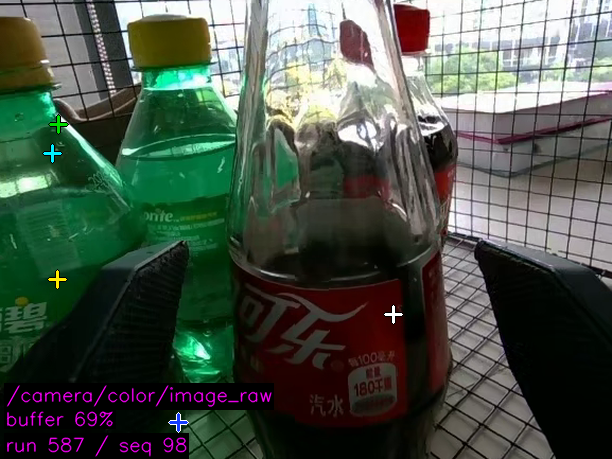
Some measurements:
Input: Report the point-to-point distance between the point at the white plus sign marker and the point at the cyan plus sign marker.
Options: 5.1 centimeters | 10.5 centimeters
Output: 10.5 centimeters
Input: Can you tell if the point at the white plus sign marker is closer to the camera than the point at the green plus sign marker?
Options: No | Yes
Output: Yes
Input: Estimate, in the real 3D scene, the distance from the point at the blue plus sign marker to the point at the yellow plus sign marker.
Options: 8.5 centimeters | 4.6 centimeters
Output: 8.5 centimeters
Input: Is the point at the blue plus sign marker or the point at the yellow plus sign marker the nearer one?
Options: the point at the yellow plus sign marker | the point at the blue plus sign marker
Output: the point at the yellow plus sign marker
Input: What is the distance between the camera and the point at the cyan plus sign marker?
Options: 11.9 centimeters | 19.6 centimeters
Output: 11.9 centimeters
